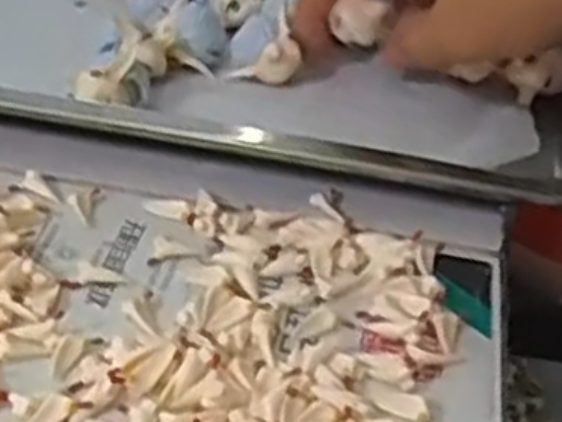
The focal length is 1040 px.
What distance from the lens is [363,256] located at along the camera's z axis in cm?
32.3

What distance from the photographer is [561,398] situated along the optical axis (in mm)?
1224

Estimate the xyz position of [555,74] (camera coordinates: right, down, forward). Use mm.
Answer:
(101, -50, 405)

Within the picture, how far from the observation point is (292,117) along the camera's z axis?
0.405m

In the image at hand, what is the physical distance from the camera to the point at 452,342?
29.3 cm

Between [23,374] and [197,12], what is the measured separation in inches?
7.23

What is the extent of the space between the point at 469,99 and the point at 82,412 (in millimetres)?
214

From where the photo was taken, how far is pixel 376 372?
28.2 cm

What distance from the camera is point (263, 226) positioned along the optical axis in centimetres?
33.2

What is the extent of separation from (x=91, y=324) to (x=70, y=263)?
27 mm

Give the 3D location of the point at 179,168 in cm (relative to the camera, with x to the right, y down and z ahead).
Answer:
(-3.5, -1.4, 36.0)

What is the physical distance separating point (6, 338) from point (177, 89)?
15.0 centimetres

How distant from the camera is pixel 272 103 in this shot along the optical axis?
1.320 feet

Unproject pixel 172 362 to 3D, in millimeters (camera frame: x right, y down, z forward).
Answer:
(-28, 40, 270)

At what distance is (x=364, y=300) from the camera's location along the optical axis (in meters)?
0.306

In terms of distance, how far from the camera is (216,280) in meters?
0.306
